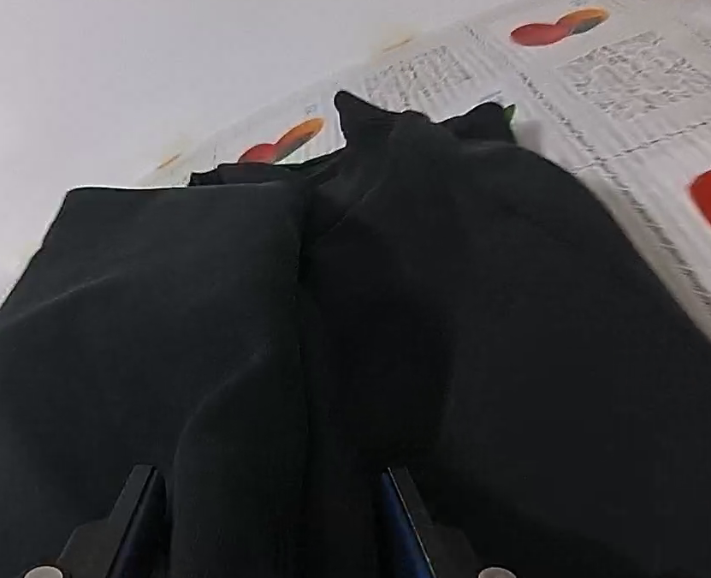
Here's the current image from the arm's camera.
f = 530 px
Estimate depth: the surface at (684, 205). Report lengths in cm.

18 cm

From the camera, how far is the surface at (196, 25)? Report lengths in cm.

42 cm

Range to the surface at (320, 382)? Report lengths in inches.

6 in

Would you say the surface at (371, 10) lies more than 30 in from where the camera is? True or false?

false

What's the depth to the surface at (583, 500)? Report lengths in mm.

113 mm

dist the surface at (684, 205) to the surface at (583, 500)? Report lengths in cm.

14 cm

